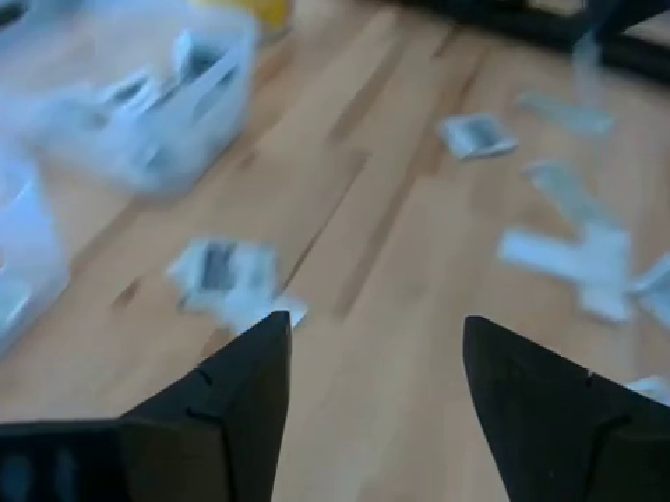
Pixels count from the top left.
**Question:** Could you estimate how far point (x=131, y=364) is from the camera?
**Answer:** About 25.2 cm

**Question:** From where the camera is, is point (x=578, y=339) the more distant one compared to point (x=97, y=168)? Answer yes or no.
**Answer:** No

**Question:** Hey, which is nearer the camera, point (x=419, y=437) or point (x=448, y=279)?
**Answer:** Point (x=419, y=437)

**Question:** What distance is point (x=511, y=28) from the camera at?
**Answer:** About 52.5 cm

